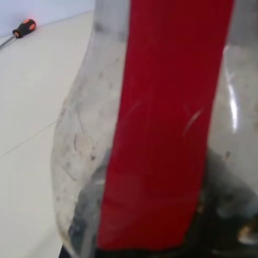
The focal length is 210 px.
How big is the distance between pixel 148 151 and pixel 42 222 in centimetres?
11.3

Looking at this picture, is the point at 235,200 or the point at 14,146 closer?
the point at 235,200

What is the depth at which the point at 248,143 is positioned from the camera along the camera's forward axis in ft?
0.410

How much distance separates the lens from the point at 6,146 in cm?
22.9

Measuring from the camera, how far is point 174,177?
0.089 metres

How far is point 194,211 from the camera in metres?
0.078

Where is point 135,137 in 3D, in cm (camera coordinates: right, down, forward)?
(0.3, 0.4, 10.4)

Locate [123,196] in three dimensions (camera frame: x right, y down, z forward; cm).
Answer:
(-0.2, 2.7, 8.6)

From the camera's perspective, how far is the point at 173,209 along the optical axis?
0.263 ft

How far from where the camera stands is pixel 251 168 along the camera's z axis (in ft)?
0.380

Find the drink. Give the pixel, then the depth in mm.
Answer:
(227, 215), 79 mm

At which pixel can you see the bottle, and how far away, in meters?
(168, 135), 0.105 meters

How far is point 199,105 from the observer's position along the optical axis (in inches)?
4.95

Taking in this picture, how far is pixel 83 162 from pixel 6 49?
1.319 ft

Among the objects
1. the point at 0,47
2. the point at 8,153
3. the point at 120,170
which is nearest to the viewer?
the point at 120,170

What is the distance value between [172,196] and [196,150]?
1.20 inches

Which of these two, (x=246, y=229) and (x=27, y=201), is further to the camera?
(x=27, y=201)

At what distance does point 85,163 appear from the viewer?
0.204m

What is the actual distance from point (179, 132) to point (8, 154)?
7.35 inches
